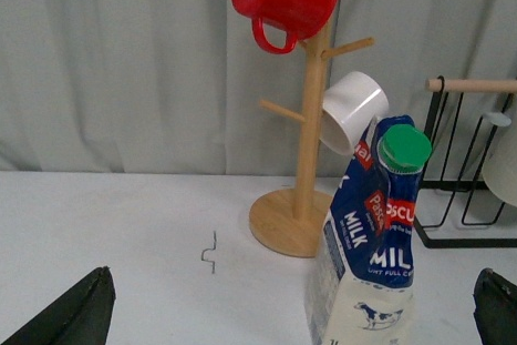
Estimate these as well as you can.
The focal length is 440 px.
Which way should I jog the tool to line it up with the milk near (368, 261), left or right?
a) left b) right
b) right
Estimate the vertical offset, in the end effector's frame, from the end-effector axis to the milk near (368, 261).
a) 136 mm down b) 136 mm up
a) 136 mm down
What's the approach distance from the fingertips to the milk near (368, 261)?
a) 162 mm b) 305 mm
a) 162 mm
